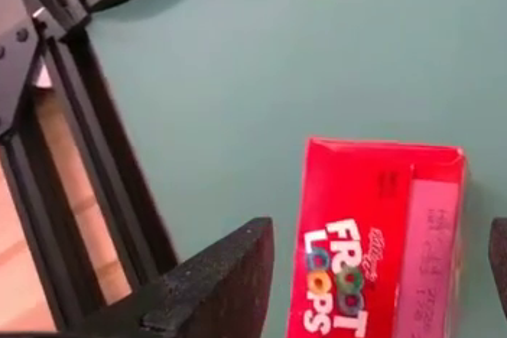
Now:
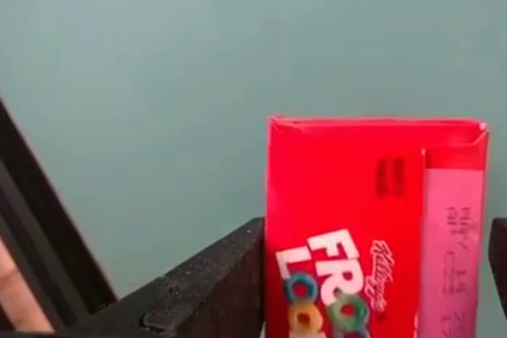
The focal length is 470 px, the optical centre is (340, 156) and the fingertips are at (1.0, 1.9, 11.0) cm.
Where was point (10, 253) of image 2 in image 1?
[114, 245]
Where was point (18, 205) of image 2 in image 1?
[124, 205]
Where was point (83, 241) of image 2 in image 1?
[167, 235]
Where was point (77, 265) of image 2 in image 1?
[160, 253]
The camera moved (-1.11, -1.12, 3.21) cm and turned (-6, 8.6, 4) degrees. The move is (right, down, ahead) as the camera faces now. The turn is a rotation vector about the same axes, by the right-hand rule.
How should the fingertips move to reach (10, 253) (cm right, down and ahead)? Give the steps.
Same point in image 1: (114, 245)
Lens distortion: small
With the camera's turn undone = (114, 245) rotated by (6, -8.6, -4) degrees = (30, 219)
Disparity in y = 219 − 253 = -34 px
Pixels from centre = 219 − 156 = 63 px
Depth = (focal length × move down − pixels from centre × move ahead) ÷ disparity = (470 × (-1.12) − 63 × 3.21) ÷ (-34) = (-526.4 − 202.23) ÷ (-34) = -728.63 ÷ (-34) = 21.4 cm
Right of the camera ≈ -15.2 cm
Down from the camera ≈ 4.5 cm
From the fingertips = (right, down, depth) − fingertips = (-15.2, 4.5, 21.4) − (1.0, 1.9, 11.0) = (-16.2, 2.6, 10.4) cm
Is that point where the fingertips would close? no
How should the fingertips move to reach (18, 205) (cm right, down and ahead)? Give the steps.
Same point in image 1: (124, 205)
Lens distortion: small
With the camera's turn undone = (124, 205) rotated by (6, -8.6, -4) degrees = (36, 176)
Disparity in y = 176 − 205 = -29 px
Pixels from centre = 176 − 156 = 20 px
Depth = (focal length × move down − pixels from centre × move ahead) ÷ disparity = (470 × (-1.12) − 20 × 3.21) ÷ (-29) = (-526.4 − 64.2) ÷ (-29) = -590.6 ÷ (-29) = 20.4 cm
Right of the camera ≈ -14.2 cm
Down from the camera ≈ 2.2 cm
From the fingertips = (right, down, depth) − fingertips = (-14.2, 2.2, 20.4) − (1.0, 1.9, 11.0) = (-15.2, 0.3, 9.4) cm
Is that point where the fingertips would close? no
